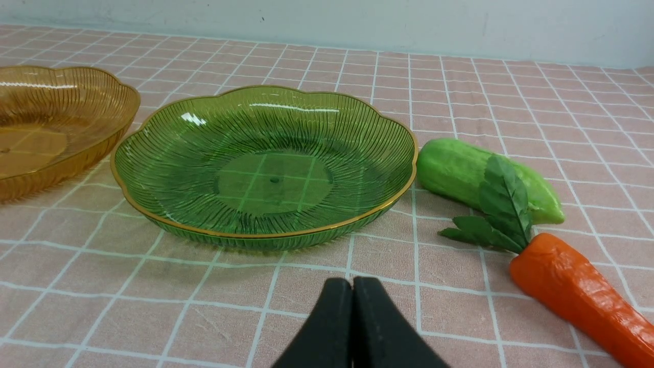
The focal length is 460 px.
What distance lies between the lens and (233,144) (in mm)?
460

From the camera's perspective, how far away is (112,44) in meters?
0.72

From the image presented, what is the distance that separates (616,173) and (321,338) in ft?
1.52

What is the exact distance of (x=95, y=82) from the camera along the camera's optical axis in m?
0.50

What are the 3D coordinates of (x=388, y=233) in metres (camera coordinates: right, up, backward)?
(0.040, -0.033, -0.363)

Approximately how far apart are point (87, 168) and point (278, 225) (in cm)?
19.4

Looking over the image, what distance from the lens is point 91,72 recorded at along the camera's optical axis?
508 millimetres

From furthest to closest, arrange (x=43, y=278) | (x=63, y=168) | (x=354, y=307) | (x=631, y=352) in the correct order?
(x=63, y=168)
(x=43, y=278)
(x=631, y=352)
(x=354, y=307)

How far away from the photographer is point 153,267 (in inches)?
12.81

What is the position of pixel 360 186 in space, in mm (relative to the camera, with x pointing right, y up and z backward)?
(21, 6, -413)

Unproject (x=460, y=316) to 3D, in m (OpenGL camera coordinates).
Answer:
(0.079, -0.080, -0.299)

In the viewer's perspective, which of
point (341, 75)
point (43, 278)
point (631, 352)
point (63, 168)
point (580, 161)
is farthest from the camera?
point (341, 75)

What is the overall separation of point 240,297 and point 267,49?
1.718 ft

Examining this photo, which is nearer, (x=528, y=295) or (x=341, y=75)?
(x=528, y=295)

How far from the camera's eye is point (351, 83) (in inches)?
24.94

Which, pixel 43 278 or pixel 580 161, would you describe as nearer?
pixel 43 278

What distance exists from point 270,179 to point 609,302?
27.6 cm

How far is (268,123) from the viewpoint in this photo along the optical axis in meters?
0.48

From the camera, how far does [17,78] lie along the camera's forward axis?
50.1cm

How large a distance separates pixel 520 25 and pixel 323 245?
54.2 centimetres

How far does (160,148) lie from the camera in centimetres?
41.9

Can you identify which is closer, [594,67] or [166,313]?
[166,313]

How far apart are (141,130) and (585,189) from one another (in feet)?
1.33
